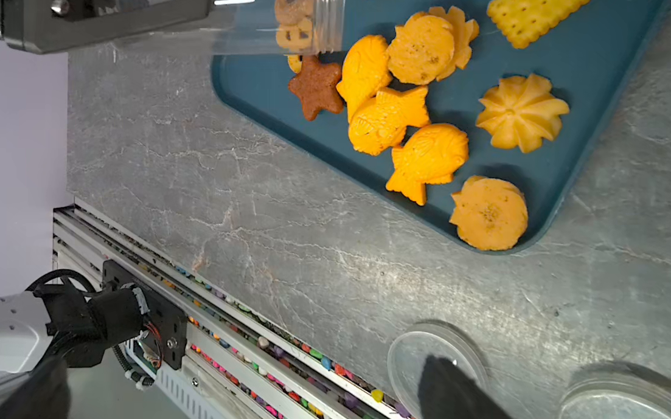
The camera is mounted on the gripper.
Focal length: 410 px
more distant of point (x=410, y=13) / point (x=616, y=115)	point (x=410, y=13)
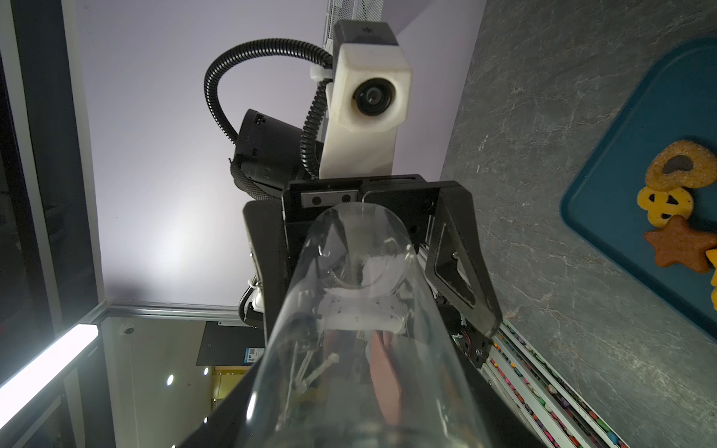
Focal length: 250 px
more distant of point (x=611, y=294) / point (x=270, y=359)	point (x=611, y=294)
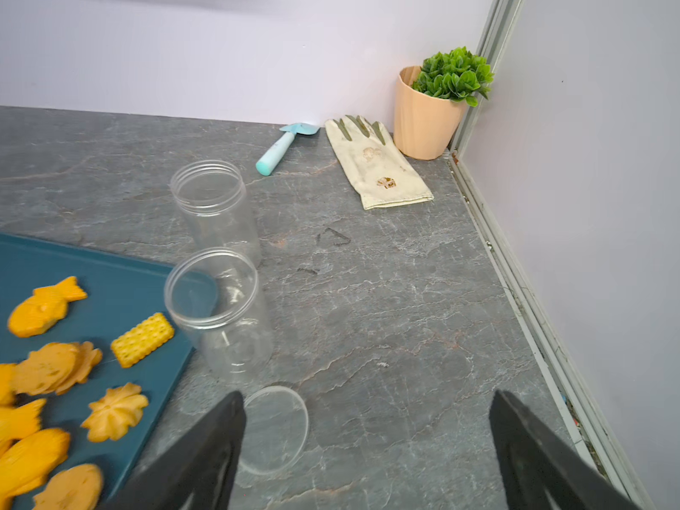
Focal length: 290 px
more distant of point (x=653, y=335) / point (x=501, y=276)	point (x=501, y=276)
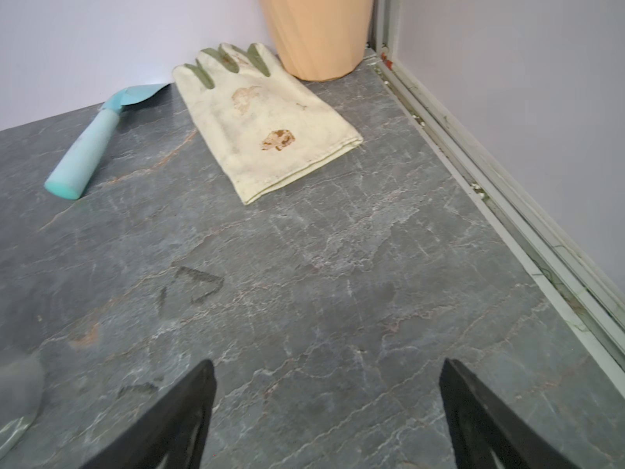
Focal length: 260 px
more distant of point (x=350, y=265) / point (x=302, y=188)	point (x=302, y=188)
